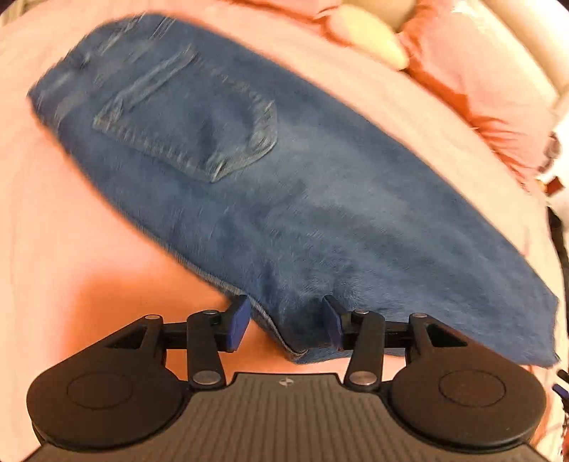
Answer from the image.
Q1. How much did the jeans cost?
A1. I can't tell what the jeans cost from a photo.

Q2. Which one is farther, camera-wise: the surface at (273, 351) or the surface at (283, 376)?
A2. I think the surface at (273, 351).

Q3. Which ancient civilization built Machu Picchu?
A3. The Inca.

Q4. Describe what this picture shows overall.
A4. A pair of blue denim jeans with pale stitching lies spread out on an orange sheet. Some orange, cushion-like items are blurry in the background. Two black gripper fingers are at the bottom edge of the view.

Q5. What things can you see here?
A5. I can see blue jeans, an orange sheet, some blurry orange cushion-like items and a black two-fingered gripper.

